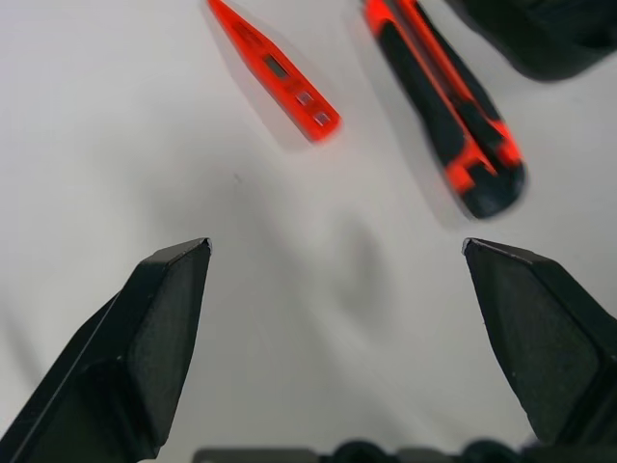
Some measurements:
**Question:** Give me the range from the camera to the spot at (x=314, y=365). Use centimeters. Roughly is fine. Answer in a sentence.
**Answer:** The spot at (x=314, y=365) is at a depth of 15 centimeters.

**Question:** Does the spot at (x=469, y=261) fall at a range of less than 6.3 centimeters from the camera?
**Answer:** Nope

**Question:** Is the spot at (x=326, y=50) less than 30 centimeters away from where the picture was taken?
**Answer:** Yep

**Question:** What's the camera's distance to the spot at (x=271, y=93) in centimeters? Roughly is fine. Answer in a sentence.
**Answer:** Looking through the camera, the spot at (x=271, y=93) is about 16 centimeters away.

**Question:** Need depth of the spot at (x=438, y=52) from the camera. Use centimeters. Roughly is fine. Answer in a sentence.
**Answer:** The depth of the spot at (x=438, y=52) is 17 centimeters.

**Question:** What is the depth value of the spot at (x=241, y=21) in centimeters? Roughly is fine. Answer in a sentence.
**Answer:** From where the picture was taken, the spot at (x=241, y=21) is about 16 centimeters away.

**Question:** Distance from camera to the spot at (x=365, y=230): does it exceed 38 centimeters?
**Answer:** Nope

